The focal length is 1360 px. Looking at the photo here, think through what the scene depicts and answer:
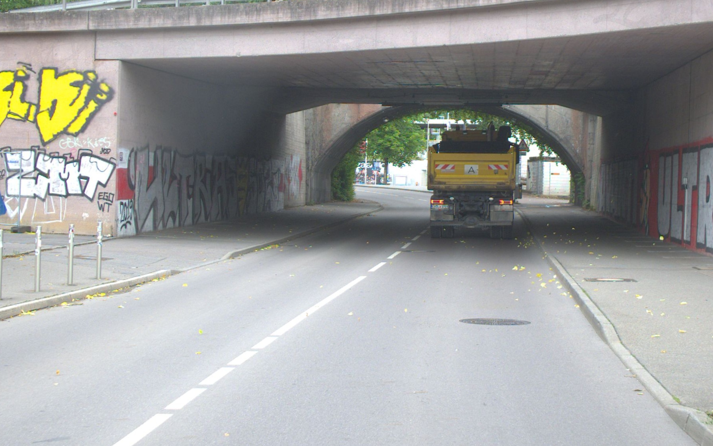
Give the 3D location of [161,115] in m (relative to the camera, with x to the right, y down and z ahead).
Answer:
(-5.29, -2.89, 37.03)

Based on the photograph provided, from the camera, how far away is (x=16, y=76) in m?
35.1

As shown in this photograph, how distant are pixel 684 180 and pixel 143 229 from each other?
14.3 m

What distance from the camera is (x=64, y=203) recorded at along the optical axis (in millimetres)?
34707

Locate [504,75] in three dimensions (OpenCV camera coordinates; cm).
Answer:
(431, -426, 3982)

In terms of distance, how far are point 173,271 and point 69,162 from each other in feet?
37.5

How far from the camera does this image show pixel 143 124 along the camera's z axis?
3513 centimetres

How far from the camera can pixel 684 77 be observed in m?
36.6

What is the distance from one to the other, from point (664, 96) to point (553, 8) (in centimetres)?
1477

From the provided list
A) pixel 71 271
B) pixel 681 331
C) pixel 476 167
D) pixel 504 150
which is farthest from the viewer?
pixel 504 150

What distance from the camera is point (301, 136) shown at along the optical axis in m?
63.9

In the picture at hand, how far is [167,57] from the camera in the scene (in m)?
33.6

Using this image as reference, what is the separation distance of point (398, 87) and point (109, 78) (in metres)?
14.6

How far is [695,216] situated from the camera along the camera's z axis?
33839 millimetres

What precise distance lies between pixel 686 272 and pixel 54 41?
18070mm

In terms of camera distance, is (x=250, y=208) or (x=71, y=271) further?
(x=250, y=208)

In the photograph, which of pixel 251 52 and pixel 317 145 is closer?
pixel 251 52

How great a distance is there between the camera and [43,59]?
34911mm

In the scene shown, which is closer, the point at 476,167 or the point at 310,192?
the point at 476,167

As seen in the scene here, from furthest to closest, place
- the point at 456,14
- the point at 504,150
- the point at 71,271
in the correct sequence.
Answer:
the point at 504,150
the point at 456,14
the point at 71,271

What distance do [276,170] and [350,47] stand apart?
24.9 metres

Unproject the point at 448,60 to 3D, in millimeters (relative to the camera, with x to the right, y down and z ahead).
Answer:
(2275, -3977, 33644)

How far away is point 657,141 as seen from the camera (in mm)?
42303
